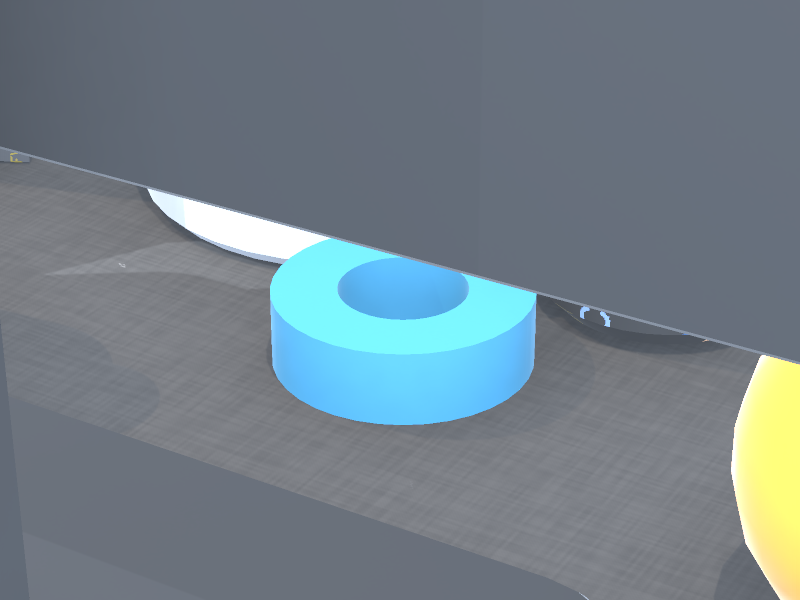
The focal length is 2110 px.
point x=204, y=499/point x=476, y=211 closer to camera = point x=476, y=211
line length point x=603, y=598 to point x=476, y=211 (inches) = 6.7
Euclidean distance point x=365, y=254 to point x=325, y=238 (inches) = 1.1
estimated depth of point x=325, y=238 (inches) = 21.8
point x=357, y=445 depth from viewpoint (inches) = 19.1
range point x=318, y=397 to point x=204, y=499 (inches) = 2.3
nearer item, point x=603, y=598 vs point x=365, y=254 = point x=603, y=598
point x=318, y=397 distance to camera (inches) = 19.6
